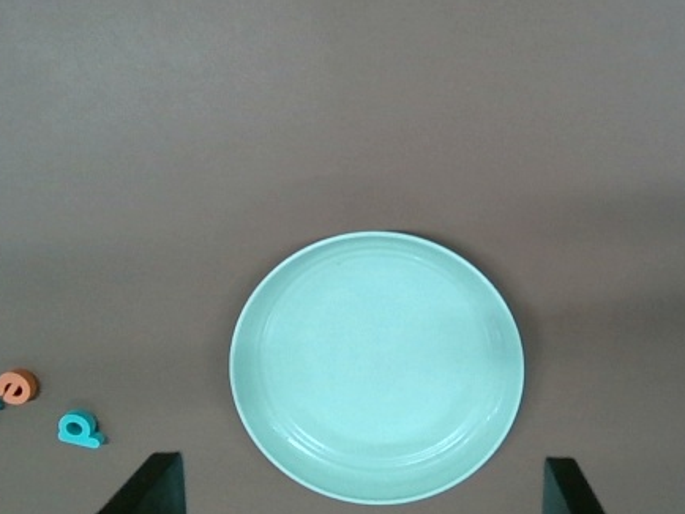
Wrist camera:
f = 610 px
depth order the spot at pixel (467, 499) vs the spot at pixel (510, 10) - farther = spot at pixel (467, 499)
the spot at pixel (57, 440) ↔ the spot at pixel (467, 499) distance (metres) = 0.313
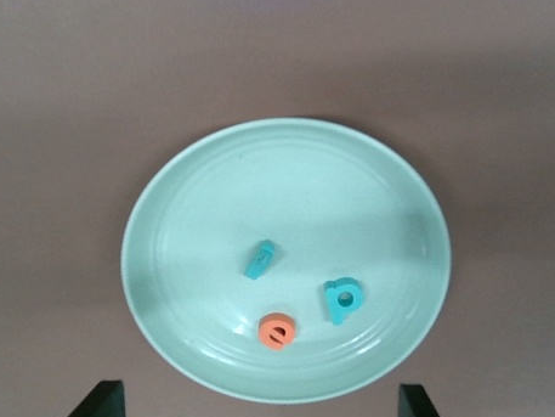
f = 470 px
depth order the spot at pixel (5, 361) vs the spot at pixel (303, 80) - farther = spot at pixel (5, 361)
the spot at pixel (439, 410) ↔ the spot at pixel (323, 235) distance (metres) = 0.180
